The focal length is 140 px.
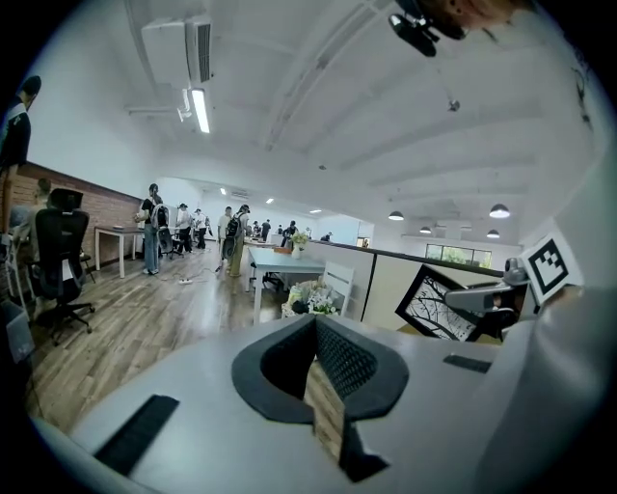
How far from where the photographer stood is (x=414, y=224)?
5.635m

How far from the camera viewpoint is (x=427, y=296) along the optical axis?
0.208 metres

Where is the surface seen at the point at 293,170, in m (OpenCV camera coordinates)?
(-0.531, -2.137, 3.976)

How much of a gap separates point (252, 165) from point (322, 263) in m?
3.424

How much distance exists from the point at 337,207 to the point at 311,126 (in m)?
2.688

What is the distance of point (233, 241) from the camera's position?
8.653 ft

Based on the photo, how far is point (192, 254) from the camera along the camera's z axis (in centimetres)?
372.8

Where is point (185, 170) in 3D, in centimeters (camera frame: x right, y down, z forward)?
(-318.1, -184.0, 274.3)

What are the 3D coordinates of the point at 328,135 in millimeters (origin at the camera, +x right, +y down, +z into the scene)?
(395, -2568, 2988)

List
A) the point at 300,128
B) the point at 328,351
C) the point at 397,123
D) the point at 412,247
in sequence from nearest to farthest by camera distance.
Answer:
the point at 328,351 < the point at 397,123 < the point at 300,128 < the point at 412,247

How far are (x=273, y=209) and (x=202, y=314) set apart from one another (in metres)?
4.218

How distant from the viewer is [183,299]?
4.893 ft

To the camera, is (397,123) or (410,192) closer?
(397,123)

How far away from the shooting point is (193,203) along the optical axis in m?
3.862

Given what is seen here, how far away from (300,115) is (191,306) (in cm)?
376.2

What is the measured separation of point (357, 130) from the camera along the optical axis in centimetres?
267.6

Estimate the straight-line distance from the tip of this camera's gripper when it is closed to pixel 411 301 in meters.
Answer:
0.222

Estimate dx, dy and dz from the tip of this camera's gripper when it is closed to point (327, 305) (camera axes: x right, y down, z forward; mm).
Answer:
(104, 395, 881)

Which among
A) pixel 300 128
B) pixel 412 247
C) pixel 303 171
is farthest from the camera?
pixel 412 247

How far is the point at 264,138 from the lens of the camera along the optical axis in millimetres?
2953

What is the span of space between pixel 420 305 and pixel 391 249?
6.305 m

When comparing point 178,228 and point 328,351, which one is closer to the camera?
point 328,351

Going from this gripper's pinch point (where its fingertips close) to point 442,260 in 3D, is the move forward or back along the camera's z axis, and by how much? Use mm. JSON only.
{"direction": "forward", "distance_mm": 604}

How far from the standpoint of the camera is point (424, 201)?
4661mm

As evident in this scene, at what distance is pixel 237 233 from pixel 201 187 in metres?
3.200

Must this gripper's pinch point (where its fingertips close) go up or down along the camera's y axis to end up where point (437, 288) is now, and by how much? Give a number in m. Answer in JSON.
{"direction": "down", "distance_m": 0.024}

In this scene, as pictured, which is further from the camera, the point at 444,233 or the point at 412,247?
the point at 412,247
